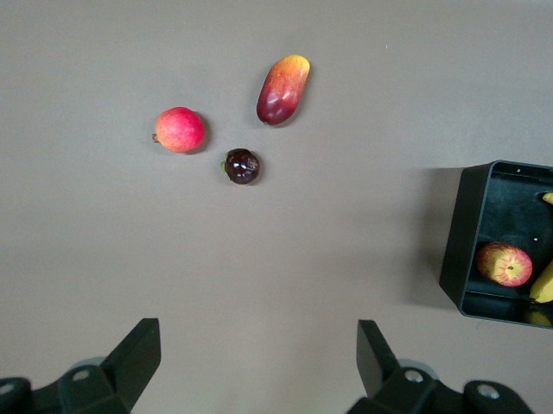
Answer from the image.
Input: Is the elongated fruit seen at <281, 94> more than 0.027 metres wide, edge to edge? (yes/no)
Output: yes
Input: Taking depth into account, what's the distance between the apple seen at <502, 262> and the elongated fruit seen at <281, 94>?
Output: That's roughly 0.445 metres.
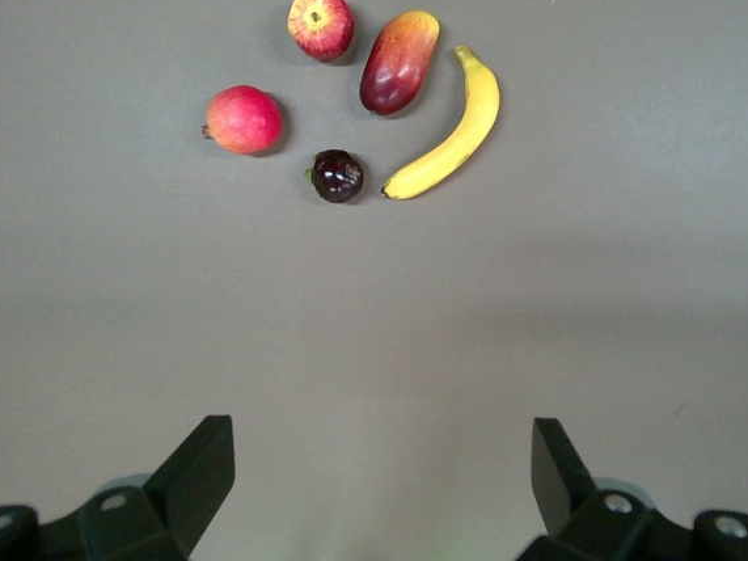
Input: Taking depth into account, what's the distance between the elongated fruit seen at <405, 42> and the apple seen at <321, 20>?
Output: That's roughly 0.090 metres.
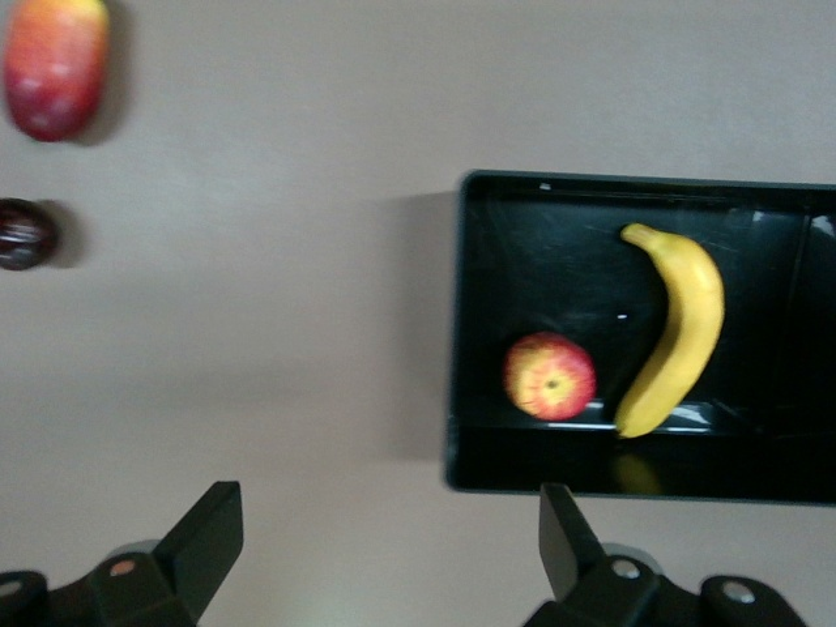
Input: Taking depth into account, what's the distance between the apple seen at <546, 372> and the elongated fruit seen at <674, 366>?
Output: That's roughly 0.121 metres.
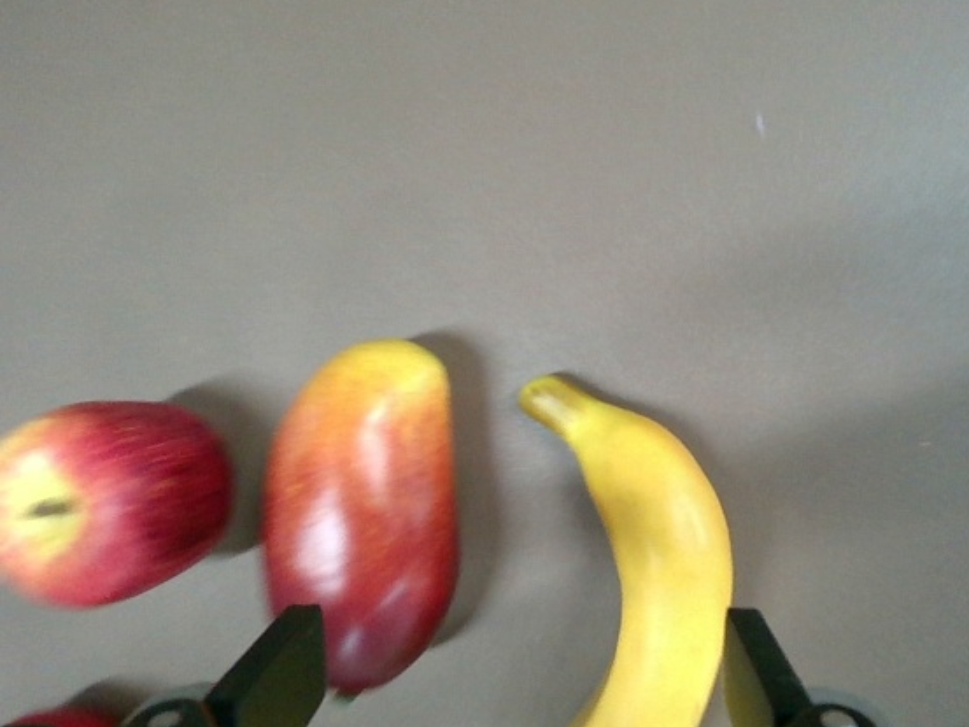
Input: Taking depth into account, what's the distance between the apple seen at <114, 486> and the elongated fruit seen at <360, 489>?
Output: That's roughly 0.081 metres.
